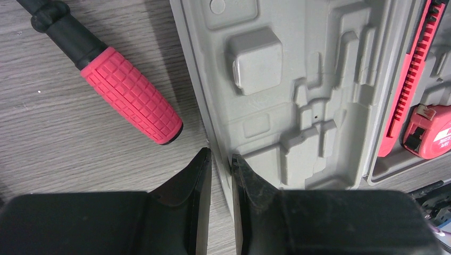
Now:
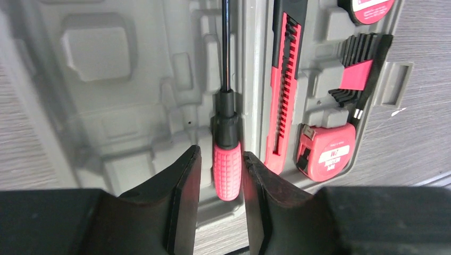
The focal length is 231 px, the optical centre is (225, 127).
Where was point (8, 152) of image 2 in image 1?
[173, 157]
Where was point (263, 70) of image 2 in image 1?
[397, 60]
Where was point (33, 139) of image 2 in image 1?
[190, 145]
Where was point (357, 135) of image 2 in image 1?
out of view
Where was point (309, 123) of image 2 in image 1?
[427, 102]
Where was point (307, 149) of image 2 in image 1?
[419, 128]
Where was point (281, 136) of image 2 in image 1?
[397, 119]
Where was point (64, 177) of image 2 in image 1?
[225, 176]
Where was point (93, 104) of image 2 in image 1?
[239, 111]
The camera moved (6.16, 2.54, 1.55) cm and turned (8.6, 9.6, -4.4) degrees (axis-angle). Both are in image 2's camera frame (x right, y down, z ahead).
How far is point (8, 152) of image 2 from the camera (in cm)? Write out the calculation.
Same point in image 1: (173, 157)
Lens distortion: small
With the camera's turn undone = (173, 157) rotated by (-8.6, -9.6, 4.4) degrees = (124, 190)
Shift in x = 124 − 8 = 116 px
Pixels from centre = 124 − 225 = -101 px
Depth = (focal length × move right − pixels from centre × move ahead) / shift = (231 × 6.16 − (-101) × 1.55) / 116 = (1422.96 − (-156.55)) / 116 = 1579.51 / 116 = 13.6 cm
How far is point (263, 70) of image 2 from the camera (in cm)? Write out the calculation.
Same point in image 1: (397, 60)
Lens distortion: small
With the camera's turn undone = (397, 60) rotated by (-8.6, -9.6, 4.4) degrees = (342, 111)
Shift in x = 342 − 263 = 79 px
Pixels from centre = 342 − 225 = 117 px
Depth = (focal length × move right − pixels from centre × move ahead) / shift = (231 × 6.16 − 117 × 1.55) / 79 = (1422.96 − 181.35) / 79 = 1241.61 / 79 = 15.7 cm
